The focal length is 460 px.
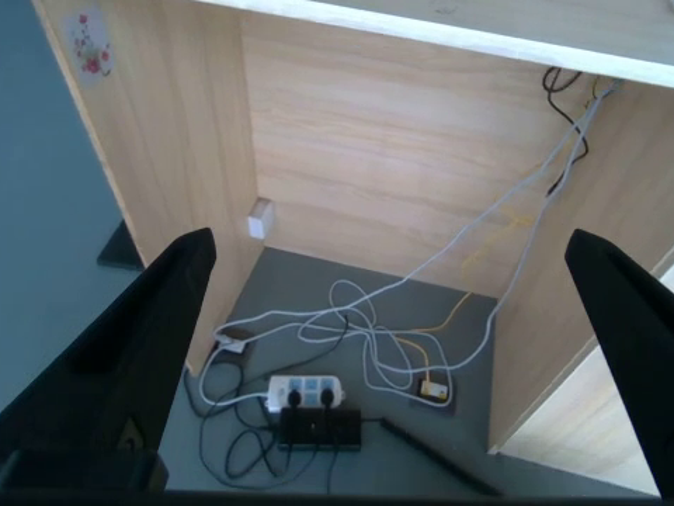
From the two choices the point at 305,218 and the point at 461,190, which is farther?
the point at 305,218

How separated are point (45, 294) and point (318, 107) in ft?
3.027

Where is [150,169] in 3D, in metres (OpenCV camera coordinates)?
(-0.307, -0.138, 0.802)

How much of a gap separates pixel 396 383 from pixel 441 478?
0.815ft

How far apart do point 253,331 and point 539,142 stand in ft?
2.832

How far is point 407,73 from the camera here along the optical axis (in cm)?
96.7

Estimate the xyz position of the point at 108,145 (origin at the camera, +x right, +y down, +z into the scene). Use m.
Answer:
(-0.321, -0.151, 0.685)

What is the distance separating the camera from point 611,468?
999 mm

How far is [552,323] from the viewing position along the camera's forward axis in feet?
2.921

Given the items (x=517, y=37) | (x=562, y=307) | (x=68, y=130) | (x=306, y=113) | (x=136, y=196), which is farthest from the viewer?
(x=68, y=130)

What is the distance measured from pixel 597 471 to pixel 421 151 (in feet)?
2.724

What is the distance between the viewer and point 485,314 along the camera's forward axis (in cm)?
134.1

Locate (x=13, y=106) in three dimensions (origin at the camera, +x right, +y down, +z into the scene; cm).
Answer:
(-121.7, -55.3, 185.3)

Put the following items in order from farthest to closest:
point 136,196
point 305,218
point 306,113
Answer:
point 305,218, point 306,113, point 136,196

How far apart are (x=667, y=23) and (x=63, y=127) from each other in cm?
188.9

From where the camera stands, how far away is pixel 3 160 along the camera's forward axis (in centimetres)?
167.1

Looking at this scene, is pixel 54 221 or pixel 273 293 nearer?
pixel 273 293

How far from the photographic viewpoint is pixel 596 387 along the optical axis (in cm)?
77.6

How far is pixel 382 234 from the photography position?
1.315 metres

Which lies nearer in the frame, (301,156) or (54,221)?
(301,156)

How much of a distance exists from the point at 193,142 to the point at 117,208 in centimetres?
76.6

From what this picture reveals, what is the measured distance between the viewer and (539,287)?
101.5 cm

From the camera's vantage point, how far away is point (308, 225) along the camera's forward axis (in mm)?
1363
